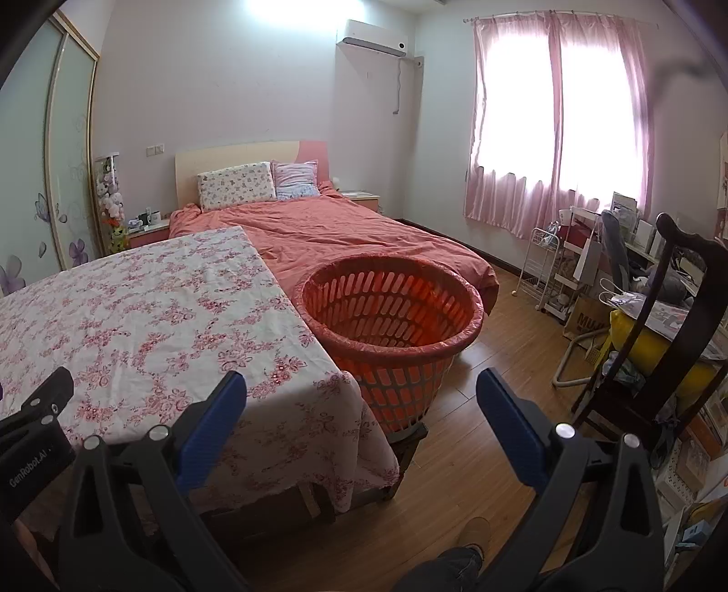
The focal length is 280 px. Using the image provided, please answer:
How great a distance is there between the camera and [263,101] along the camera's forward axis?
206.1 centimetres

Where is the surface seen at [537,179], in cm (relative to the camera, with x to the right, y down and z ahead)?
(148.0, -100.2, 187.8)

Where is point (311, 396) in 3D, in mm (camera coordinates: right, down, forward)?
(-45, 86, 230)

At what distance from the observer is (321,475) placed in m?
0.29

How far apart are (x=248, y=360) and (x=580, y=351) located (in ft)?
6.21

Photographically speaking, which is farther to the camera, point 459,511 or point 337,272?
point 459,511

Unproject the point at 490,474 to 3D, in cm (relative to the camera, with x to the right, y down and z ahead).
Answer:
(46.5, 64.2, 79.1)

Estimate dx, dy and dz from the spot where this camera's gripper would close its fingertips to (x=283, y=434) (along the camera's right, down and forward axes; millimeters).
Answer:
(-73, 88, 97)

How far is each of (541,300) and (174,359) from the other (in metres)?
2.16

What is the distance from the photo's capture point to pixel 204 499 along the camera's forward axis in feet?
0.66

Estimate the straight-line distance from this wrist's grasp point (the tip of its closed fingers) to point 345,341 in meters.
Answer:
0.17

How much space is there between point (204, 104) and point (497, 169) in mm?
2785

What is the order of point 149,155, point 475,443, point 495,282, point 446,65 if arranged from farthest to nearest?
point 446,65 > point 149,155 > point 495,282 > point 475,443

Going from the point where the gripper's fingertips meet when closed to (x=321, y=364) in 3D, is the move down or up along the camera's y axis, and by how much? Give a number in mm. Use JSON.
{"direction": "down", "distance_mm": 26}

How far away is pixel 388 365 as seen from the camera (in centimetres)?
29.0

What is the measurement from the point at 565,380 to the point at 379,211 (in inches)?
101.08

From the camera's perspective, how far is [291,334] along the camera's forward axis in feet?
0.95

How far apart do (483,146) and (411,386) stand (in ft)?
8.88

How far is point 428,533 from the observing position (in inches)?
24.43

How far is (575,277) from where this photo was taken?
4.647 feet

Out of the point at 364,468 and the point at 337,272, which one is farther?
the point at 337,272

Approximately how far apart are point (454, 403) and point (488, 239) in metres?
1.97

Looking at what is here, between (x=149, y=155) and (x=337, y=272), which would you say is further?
(x=149, y=155)

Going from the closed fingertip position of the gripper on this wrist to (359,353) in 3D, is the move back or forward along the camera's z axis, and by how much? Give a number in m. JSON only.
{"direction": "forward", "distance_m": 0.162}

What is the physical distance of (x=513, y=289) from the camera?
209.0 centimetres

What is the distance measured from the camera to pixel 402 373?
0.32 meters

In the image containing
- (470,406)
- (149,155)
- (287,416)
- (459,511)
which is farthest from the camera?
(149,155)
